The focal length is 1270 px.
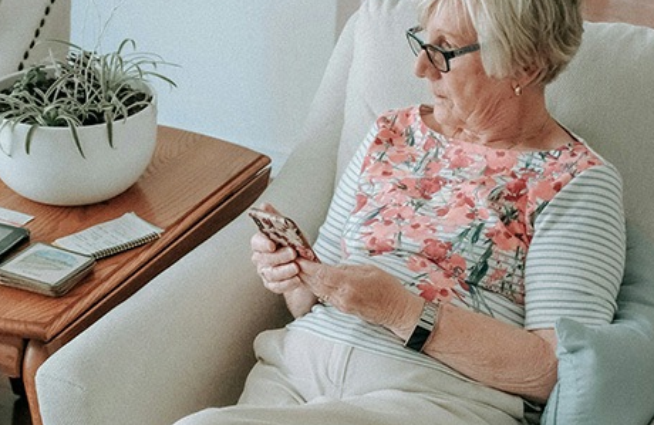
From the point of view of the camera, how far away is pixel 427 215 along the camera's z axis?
1.79 m

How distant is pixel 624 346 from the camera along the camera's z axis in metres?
1.54

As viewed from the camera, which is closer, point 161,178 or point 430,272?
point 430,272

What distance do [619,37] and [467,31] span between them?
0.27 meters

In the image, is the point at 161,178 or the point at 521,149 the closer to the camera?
the point at 521,149

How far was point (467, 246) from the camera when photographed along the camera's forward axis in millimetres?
1741

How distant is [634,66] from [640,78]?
0.07 ft

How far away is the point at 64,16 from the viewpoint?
2.39 meters

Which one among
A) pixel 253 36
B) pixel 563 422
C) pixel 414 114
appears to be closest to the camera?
pixel 563 422

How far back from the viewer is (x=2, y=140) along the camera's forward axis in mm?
1907

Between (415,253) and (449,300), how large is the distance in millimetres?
87

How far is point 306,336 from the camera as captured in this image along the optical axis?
68.9 inches

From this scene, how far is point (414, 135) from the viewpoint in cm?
188

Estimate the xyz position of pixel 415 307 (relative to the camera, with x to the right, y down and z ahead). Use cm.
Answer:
(12, 12, 166)

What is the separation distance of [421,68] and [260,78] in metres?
1.32

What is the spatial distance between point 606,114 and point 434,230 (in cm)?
31

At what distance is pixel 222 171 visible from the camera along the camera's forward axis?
7.00 feet

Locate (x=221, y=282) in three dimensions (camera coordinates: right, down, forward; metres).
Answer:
(-0.15, 0.10, 1.80)

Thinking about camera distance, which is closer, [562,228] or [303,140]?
[562,228]

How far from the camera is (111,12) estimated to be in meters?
3.16

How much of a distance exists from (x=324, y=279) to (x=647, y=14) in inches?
120

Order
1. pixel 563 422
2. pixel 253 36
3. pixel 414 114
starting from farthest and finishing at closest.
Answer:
pixel 253 36, pixel 414 114, pixel 563 422

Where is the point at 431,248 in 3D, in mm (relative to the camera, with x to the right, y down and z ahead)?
(144, 49, 1759)
